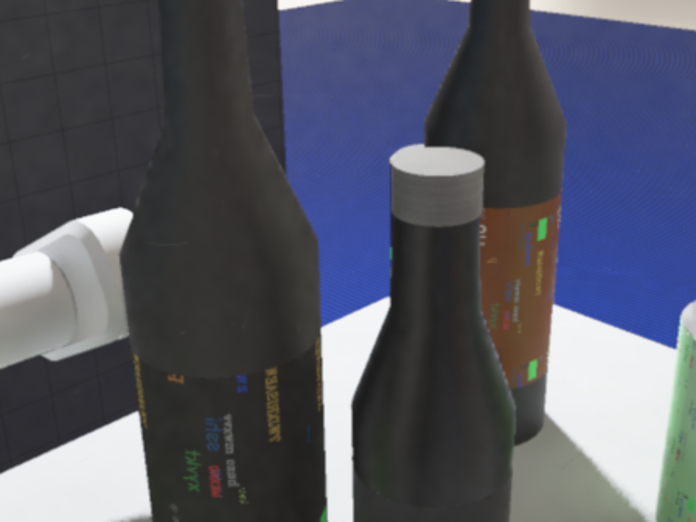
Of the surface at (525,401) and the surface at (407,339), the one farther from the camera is the surface at (525,401).
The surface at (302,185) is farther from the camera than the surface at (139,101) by 84.0 inches.
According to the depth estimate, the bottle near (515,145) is 19.1 inches from the camera.
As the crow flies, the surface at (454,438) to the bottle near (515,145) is 8.1 inches.
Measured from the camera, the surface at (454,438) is 12.8 inches away.
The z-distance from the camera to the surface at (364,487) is 13.7 inches.
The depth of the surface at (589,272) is 91.2 inches.
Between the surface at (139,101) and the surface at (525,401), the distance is 16.9 inches.
